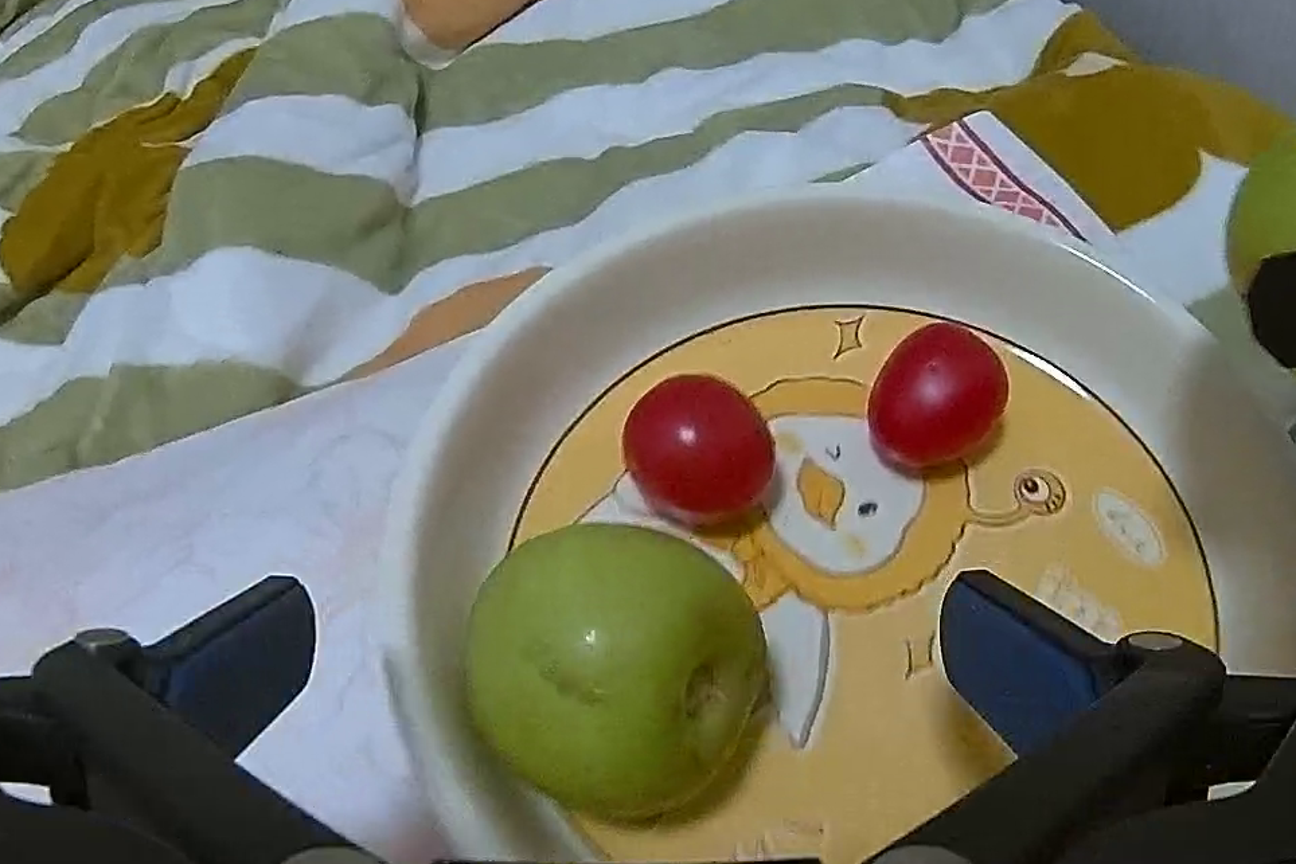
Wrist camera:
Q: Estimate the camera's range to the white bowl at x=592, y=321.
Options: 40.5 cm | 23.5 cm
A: 23.5 cm
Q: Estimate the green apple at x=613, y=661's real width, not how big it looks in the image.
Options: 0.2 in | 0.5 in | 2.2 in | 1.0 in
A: 2.2 in
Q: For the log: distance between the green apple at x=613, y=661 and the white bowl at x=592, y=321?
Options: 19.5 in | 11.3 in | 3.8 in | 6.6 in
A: 3.8 in
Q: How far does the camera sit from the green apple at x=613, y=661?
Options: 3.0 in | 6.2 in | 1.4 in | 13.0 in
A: 6.2 in
